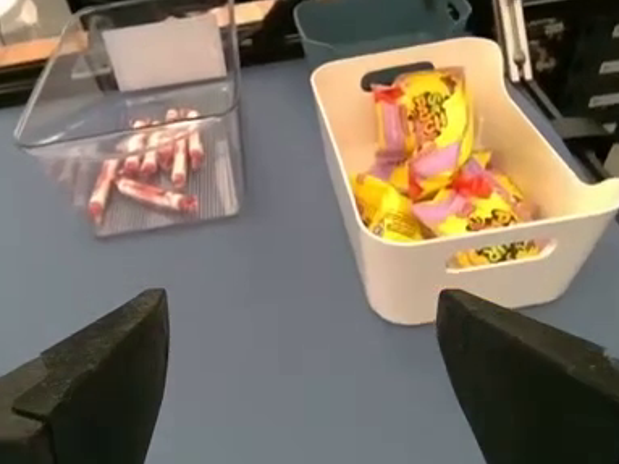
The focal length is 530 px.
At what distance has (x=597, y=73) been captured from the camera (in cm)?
62.3

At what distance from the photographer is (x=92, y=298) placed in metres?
0.36

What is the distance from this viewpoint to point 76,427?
6.3cm

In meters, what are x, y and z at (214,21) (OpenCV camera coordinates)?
(-0.093, -0.204, 0.499)

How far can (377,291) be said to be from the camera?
0.31 metres

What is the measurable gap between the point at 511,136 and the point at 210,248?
0.23m

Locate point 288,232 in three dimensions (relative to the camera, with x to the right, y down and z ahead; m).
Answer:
(-0.017, 0.000, 0.391)

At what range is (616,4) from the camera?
576 millimetres

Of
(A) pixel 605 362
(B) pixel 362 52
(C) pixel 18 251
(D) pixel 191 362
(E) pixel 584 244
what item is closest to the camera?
(A) pixel 605 362

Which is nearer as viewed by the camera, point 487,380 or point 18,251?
point 487,380

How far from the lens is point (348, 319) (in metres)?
0.33

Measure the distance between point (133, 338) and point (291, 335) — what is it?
251 mm

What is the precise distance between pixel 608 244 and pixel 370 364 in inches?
6.99

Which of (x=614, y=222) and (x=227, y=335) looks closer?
(x=227, y=335)

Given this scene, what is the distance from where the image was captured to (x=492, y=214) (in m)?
0.34

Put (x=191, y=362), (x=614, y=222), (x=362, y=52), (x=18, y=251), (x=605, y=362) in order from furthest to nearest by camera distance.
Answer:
(x=362, y=52) → (x=18, y=251) → (x=614, y=222) → (x=191, y=362) → (x=605, y=362)

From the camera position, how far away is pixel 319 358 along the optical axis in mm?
315

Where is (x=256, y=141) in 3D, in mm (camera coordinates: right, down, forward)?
(-50, -82, 476)

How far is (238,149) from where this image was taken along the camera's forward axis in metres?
0.36

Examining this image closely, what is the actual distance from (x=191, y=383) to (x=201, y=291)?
70 mm

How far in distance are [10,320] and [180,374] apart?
14.0 centimetres

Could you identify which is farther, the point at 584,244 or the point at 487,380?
the point at 584,244

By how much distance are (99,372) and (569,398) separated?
0.205 feet
